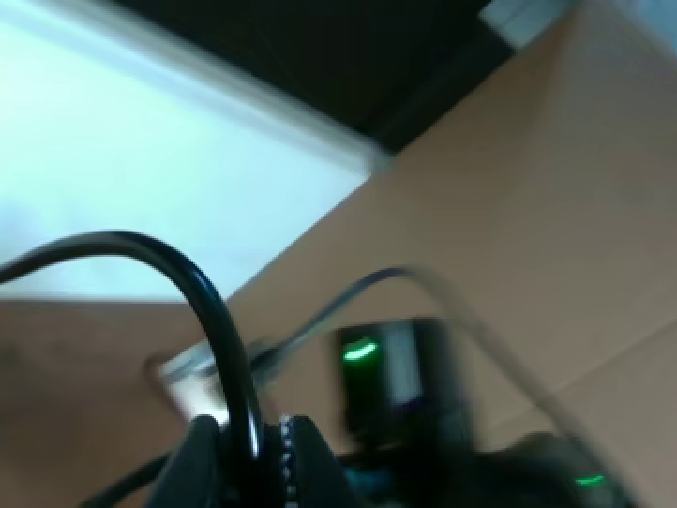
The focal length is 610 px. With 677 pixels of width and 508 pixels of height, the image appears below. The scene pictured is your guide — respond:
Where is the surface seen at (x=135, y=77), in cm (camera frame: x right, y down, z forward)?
(-19.0, -16.5, 54.5)

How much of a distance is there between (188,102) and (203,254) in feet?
1.102

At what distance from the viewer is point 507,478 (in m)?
0.304

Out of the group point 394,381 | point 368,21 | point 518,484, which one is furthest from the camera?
point 368,21

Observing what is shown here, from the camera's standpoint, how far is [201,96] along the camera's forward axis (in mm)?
622

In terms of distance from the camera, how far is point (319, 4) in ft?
2.394

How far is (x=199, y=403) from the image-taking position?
882 millimetres

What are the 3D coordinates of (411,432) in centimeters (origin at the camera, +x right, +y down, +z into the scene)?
(3.7, 9.5, 33.6)

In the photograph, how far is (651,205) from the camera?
824 millimetres

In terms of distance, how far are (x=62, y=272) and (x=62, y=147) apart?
0.239m

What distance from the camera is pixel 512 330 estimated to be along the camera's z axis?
0.885 metres

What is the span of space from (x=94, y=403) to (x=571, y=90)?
755 millimetres

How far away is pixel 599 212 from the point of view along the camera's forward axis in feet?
2.788

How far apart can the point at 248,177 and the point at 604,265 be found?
47.8 cm

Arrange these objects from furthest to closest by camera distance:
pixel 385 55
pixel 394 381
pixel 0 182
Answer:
pixel 385 55 > pixel 0 182 > pixel 394 381

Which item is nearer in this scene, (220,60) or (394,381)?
(394,381)

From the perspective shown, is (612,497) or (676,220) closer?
(612,497)

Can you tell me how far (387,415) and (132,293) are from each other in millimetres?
649

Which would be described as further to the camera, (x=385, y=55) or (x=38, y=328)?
(x=385, y=55)

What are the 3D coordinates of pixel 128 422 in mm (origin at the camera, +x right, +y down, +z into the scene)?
(-268, 215, 753)

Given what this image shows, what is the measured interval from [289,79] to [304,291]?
37.5 cm

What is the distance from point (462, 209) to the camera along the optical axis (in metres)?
0.930

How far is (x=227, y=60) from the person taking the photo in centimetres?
71.6
